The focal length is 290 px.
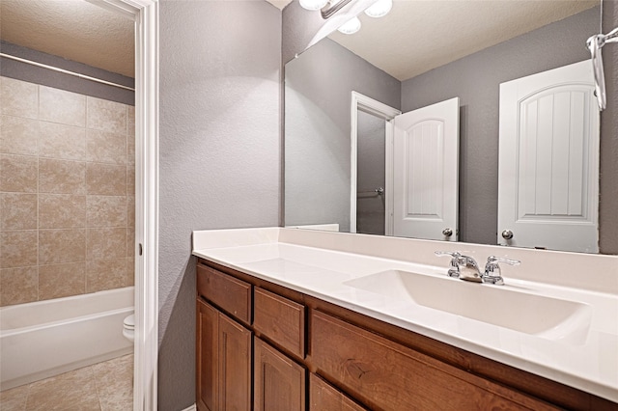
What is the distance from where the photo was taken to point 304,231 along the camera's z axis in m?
1.67

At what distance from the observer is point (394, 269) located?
3.48 feet

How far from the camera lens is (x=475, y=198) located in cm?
103

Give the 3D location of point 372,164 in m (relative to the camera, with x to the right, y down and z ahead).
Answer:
(0.30, -0.19, 1.37)

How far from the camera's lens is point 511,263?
786mm

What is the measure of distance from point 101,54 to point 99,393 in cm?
247

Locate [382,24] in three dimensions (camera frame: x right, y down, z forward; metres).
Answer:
(0.34, -0.82, 1.33)

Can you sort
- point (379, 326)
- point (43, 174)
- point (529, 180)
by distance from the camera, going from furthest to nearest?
point (43, 174), point (529, 180), point (379, 326)

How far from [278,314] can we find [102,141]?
2.55m

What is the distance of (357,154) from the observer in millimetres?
1449

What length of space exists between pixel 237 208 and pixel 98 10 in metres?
1.58

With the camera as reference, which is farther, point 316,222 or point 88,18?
point 88,18

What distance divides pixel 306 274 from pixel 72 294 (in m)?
2.45

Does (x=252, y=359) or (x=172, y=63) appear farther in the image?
(x=172, y=63)

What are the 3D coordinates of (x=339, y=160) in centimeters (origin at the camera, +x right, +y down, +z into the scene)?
(16, -24, 156)

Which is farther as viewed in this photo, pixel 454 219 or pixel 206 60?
pixel 206 60

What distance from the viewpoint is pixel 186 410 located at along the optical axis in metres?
1.46

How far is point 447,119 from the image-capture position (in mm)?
1099

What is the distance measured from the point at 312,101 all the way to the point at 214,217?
859mm

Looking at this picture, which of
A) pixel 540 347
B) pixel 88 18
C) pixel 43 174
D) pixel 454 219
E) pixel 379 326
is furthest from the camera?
pixel 43 174

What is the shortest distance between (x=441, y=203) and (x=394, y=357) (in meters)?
0.68

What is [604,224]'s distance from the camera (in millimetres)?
790

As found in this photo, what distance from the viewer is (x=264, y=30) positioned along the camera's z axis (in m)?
1.79
